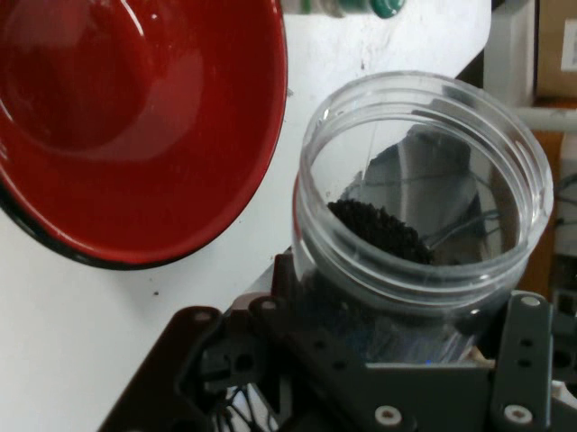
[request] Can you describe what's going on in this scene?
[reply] A black gripper is holding a clear plastic jar with dark granules inside, tilted near a shiny red bowl with a dark rim. The bowl sits on a white surface, and part of a green-capped object is visible at the top. Cardboard and other clutter can be seen off to the right.
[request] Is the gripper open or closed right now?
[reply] Closed around the clear jar
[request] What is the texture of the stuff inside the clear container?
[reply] It looks grainy and crumbly, like small dark granules.
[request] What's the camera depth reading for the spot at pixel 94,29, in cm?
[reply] 24.8
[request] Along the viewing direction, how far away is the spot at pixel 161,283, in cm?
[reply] 31.0
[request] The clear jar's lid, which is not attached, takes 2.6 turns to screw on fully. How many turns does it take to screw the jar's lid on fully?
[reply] It takes 2.6 turns to screw the lid on fully.
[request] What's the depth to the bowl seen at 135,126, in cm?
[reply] 27.2
